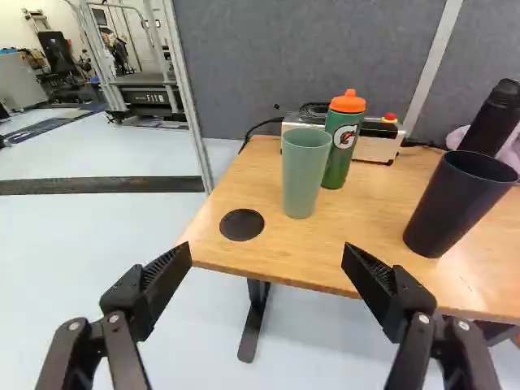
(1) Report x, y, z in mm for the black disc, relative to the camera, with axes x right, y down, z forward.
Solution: [-51, 43, 405]
